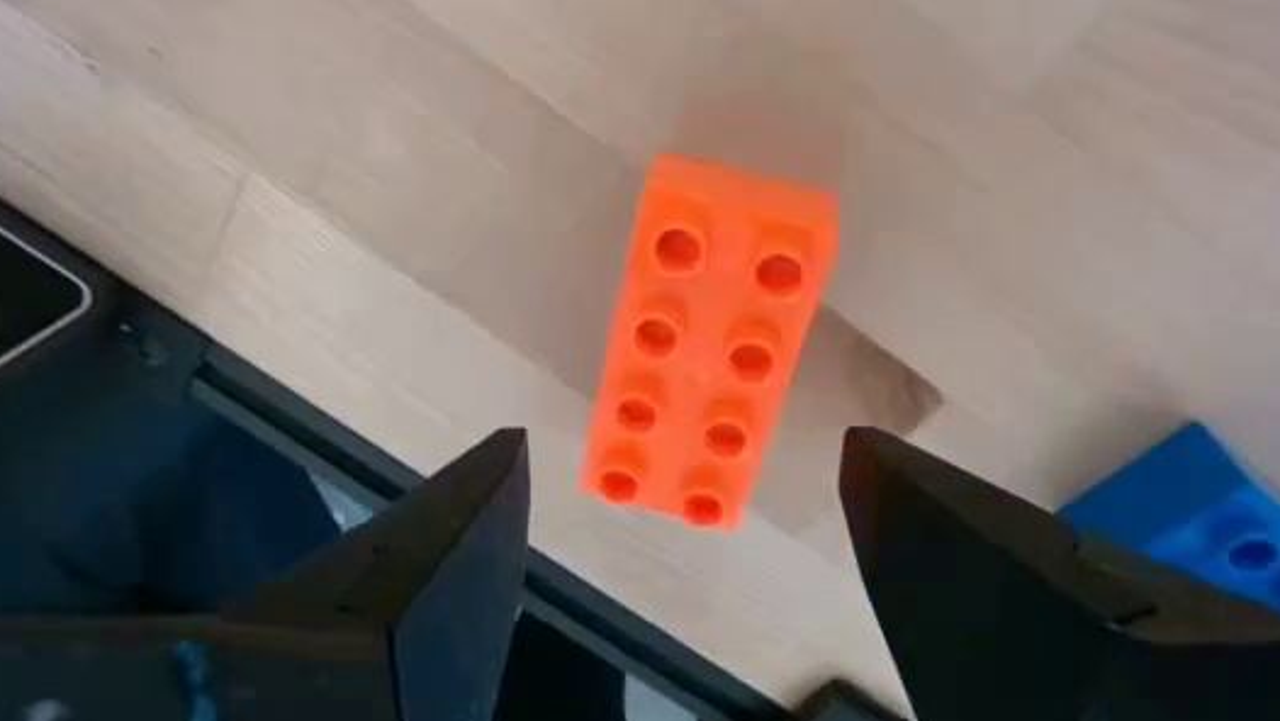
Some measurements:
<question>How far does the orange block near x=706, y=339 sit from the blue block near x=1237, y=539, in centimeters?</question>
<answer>approximately 9.9 centimeters</answer>
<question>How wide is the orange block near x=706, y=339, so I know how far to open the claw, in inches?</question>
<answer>approximately 1.3 inches</answer>
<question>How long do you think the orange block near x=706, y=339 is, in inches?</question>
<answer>approximately 2.7 inches</answer>
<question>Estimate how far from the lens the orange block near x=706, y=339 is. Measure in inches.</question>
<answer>approximately 5.4 inches</answer>
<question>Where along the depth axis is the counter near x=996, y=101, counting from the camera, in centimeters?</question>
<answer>approximately 12.9 centimeters</answer>
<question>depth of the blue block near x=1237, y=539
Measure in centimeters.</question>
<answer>approximately 13.6 centimeters</answer>
